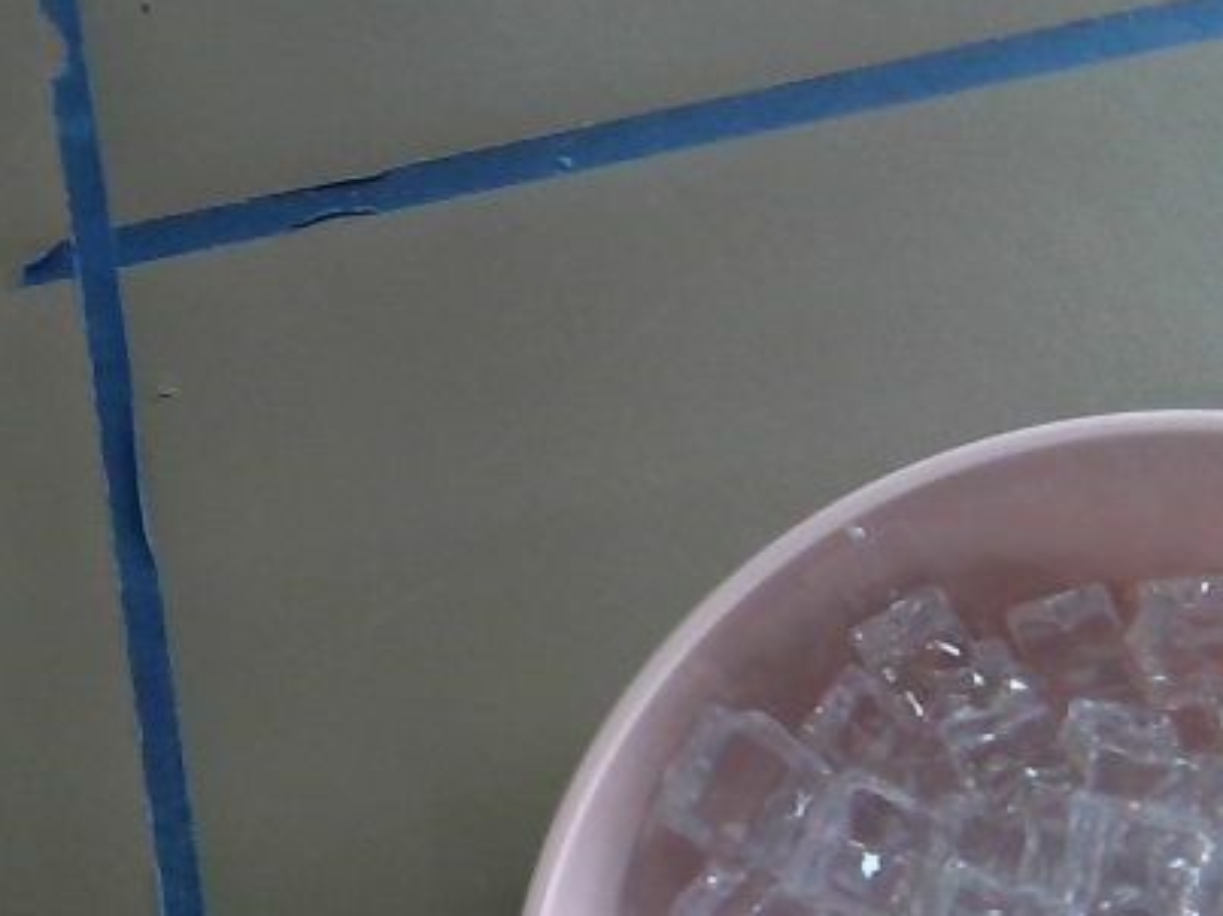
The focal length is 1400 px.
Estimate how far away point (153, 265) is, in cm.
33.4
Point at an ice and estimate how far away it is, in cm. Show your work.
Pixel: (738, 790)
Edges: (705, 850), (779, 725)
Span in pixels = sqrt((779 - 705)**2 + (850 - 725)**2) = 145 px
Actual span ~ 2.7 cm
Distance = focal length * actual span / span in pixels = 1400 * 2.7 / 145 = 26.1 cm
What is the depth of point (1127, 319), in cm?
30.5
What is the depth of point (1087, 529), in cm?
24.3
